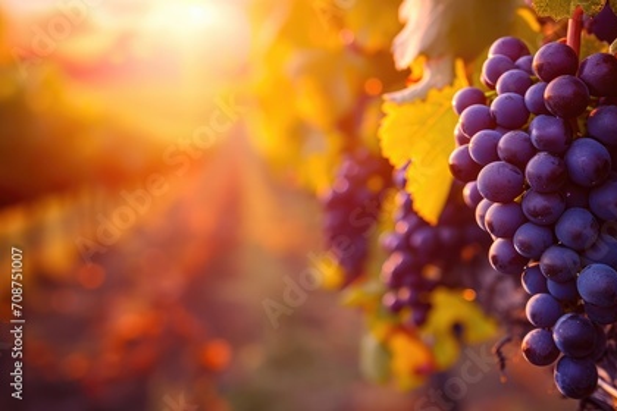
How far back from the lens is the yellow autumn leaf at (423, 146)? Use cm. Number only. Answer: 48.5
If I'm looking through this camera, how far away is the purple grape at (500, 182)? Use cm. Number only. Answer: 39.2
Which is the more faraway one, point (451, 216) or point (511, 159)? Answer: point (451, 216)
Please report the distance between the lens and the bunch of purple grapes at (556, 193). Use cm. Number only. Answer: 39.2
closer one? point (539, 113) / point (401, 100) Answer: point (539, 113)
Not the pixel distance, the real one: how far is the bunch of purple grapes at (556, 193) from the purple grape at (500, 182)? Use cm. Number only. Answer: 2.2
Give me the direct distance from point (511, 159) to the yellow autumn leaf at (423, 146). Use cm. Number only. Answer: 9.5
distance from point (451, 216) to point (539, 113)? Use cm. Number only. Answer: 18.8
